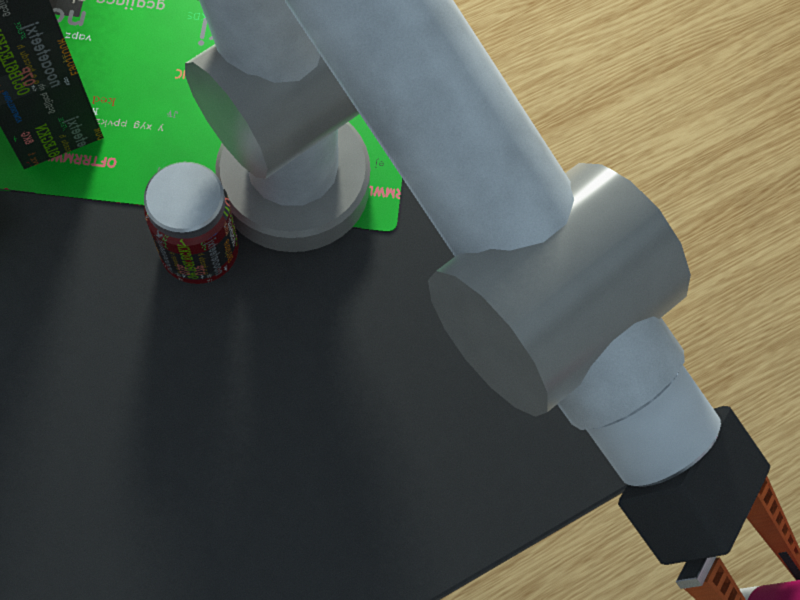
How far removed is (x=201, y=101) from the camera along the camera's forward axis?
81.5cm

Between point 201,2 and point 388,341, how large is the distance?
313 mm

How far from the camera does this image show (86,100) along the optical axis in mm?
908

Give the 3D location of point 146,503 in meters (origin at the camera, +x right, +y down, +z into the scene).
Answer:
(-0.192, 0.154, 0.851)

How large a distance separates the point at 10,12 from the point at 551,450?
1.680 feet

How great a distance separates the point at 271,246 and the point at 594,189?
38.8 centimetres

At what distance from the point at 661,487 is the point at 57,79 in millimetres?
553

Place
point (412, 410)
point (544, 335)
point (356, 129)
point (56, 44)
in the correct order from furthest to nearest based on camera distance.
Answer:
point (356, 129), point (412, 410), point (56, 44), point (544, 335)

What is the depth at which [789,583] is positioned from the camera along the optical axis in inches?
26.04

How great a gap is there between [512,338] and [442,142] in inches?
4.18

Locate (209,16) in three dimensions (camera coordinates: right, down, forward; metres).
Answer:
(-0.124, -0.184, 0.729)

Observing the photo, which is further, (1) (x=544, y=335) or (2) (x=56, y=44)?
(2) (x=56, y=44)

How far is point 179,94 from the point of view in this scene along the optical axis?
0.985 meters

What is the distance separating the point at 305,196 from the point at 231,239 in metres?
0.068

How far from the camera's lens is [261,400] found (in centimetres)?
88.5

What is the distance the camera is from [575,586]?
5.293ft

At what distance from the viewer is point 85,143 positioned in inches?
37.75

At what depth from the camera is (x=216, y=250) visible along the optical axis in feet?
2.863

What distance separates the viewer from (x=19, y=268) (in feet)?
3.015

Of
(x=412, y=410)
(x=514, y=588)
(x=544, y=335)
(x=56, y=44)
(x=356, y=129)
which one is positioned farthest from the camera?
(x=514, y=588)

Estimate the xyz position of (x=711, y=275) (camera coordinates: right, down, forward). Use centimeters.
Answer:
(50.1, -3.9, 180.8)

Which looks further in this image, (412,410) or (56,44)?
(412,410)
